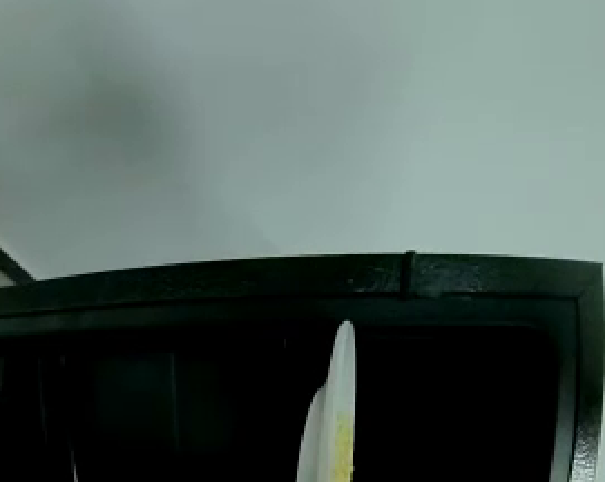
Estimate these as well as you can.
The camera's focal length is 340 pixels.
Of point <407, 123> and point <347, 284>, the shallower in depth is point <347, 284>.
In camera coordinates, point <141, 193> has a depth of 49.4 cm.
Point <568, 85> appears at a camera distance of 40.1 cm.
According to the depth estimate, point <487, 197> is 50.9 cm from the camera.
